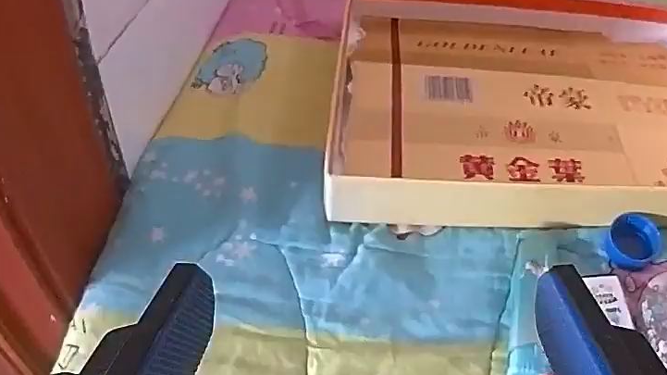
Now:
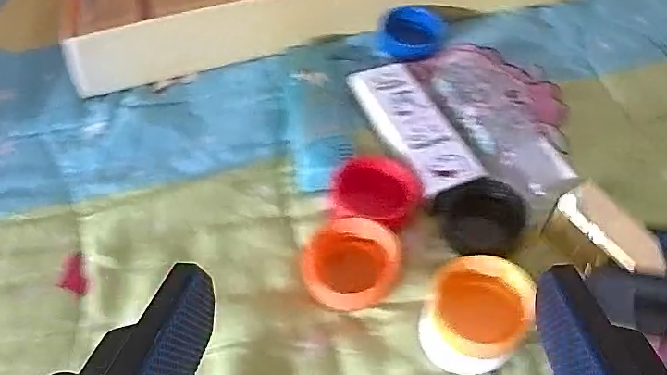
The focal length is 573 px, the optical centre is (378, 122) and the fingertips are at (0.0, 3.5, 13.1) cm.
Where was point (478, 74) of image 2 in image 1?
out of view
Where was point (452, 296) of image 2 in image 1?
out of view
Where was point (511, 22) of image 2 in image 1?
out of view
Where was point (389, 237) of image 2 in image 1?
out of view
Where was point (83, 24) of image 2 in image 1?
[338, 147]
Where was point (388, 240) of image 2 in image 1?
out of view
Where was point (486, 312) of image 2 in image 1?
out of view
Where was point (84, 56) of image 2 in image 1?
[337, 193]
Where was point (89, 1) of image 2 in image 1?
[342, 113]
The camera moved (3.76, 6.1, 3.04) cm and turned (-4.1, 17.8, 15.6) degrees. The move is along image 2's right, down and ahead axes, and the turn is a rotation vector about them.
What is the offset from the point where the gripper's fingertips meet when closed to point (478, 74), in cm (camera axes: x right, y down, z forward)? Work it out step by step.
Match in image 1: out of view, so can't triangulate
Depth by eye ≈ 24.4 cm
Right of the camera = (x - centre x) × depth / focal length = (478 - 378) × 24.4 / 573 = 4.3 cm
Down from the camera = (y - centre y) × depth / focal length = (74 - 122) × 24.4 / 573 = -2.0 cm
From the fingertips = (right, down, depth) - fingertips = (4.3, -2.0, 24.4) - (0.0, 3.5, 13.1) = (4.3, -5.5, 11.3) cm
If I closed now, would that point be between the fingertips? no
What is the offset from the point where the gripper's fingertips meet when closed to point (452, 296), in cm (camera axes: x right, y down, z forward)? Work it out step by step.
Match in image 1: out of view, so can't triangulate
Depth by eye ≈ 16.0 cm
Right of the camera = (x - centre x) × depth / focal length = (452 - 378) × 16.0 / 573 = 2.1 cm
Down from the camera = (y - centre y) × depth / focal length = (296 - 122) × 16.0 / 573 = 4.9 cm
From the fingertips = (right, down, depth) - fingertips = (2.1, 4.9, 16.0) - (0.0, 3.5, 13.1) = (2.1, 1.4, 2.9) cm
If I closed now, would that point be between the fingertips? no
